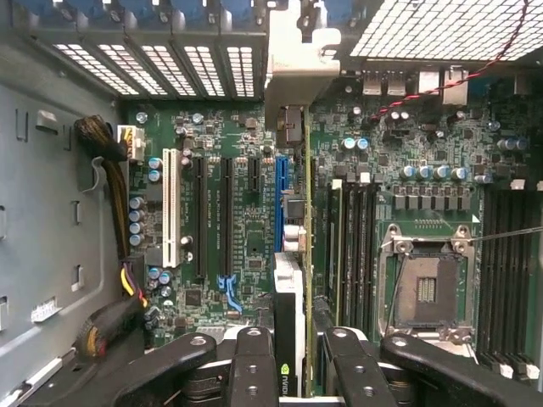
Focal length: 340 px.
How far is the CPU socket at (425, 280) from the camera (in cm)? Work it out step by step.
Actual size ≈ 7.8 cm
Opposite edges: (425, 333), (426, 236)
Size in the image = √((426 − 425)² + (333 − 236)²) = 97 px
Depth = focal length × actual size ÷ size in the image = 340 × 7.8 ÷ 97 = 27.3 cm
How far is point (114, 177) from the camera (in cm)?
22.8
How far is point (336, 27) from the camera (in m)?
0.145
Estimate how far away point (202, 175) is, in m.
0.244
